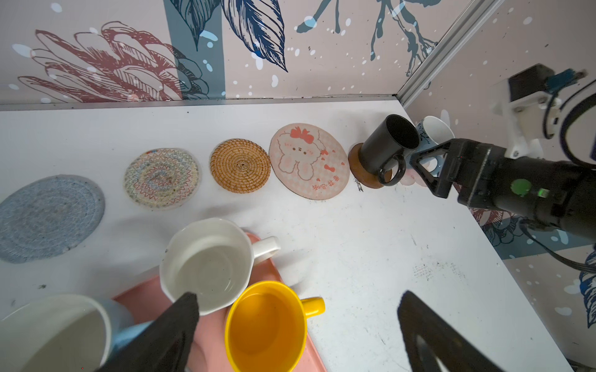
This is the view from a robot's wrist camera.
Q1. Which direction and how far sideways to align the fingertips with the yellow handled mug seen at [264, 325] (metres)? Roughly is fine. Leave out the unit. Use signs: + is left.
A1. 0.04

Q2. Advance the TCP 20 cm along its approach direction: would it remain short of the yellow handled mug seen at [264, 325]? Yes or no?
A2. No.

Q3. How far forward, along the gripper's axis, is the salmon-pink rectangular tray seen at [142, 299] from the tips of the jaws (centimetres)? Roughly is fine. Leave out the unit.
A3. 11

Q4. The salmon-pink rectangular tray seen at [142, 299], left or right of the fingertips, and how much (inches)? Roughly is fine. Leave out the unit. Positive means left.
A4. 7

